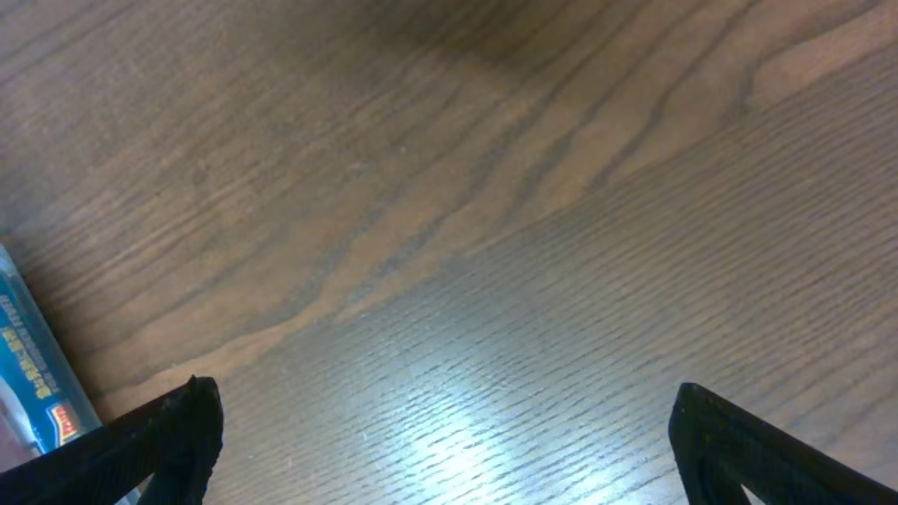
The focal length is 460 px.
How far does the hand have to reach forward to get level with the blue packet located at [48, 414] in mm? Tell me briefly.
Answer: About 107 millimetres, forward only.
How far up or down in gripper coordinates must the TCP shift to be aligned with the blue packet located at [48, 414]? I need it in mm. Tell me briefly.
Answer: Shift 106 millimetres down.
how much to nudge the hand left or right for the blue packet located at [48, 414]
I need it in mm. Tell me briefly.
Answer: Around 209 millimetres left.
